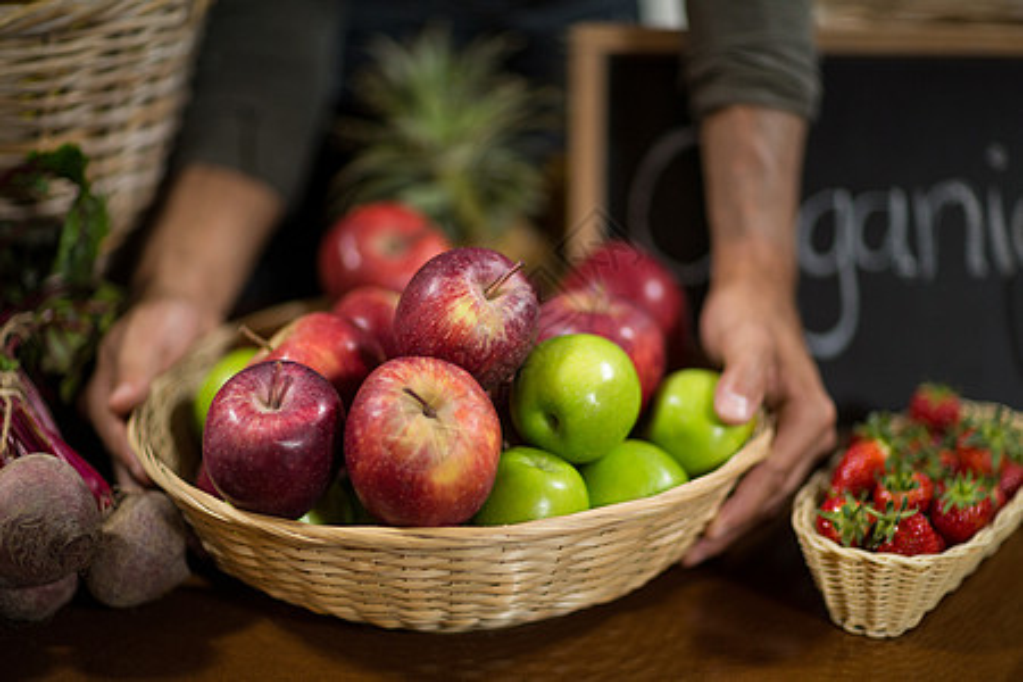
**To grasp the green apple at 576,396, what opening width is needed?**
66 mm.

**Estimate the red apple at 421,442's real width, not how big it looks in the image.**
76 mm.

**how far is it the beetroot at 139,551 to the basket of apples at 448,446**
177 mm.

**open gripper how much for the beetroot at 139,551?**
62 mm.

